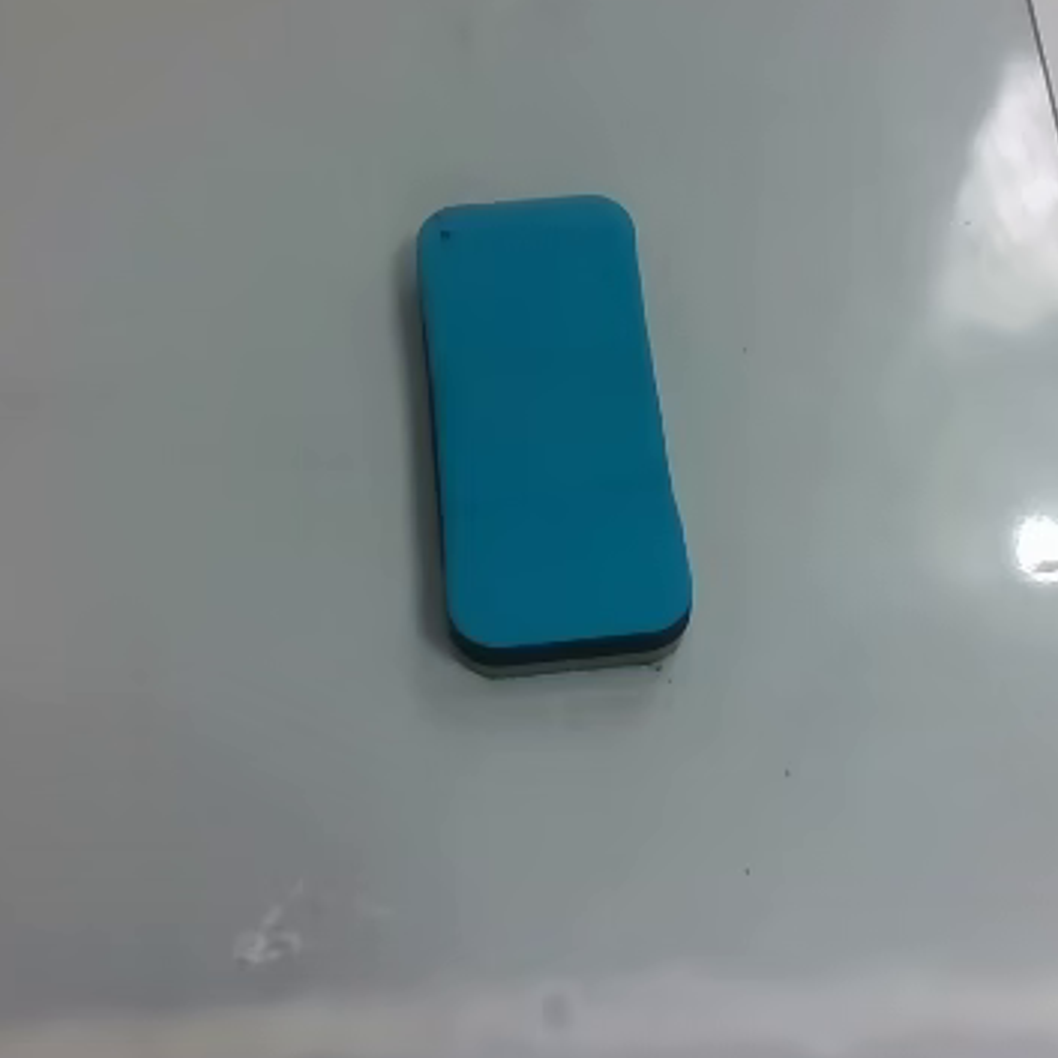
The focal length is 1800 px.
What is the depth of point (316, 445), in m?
0.42
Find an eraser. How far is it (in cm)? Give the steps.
Position in the image: (552, 430)
Edges: (432, 444), (662, 423)
Size in pixels = √((662 − 432)² + (444 − 423)²) = 231 px
True size ≈ 5.5 cm
Distance from the camera = focal length × true size ÷ size in pixels = 1800 × 5.5 ÷ 231 = 42.9 cm
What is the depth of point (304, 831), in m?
0.37
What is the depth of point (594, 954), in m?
0.36
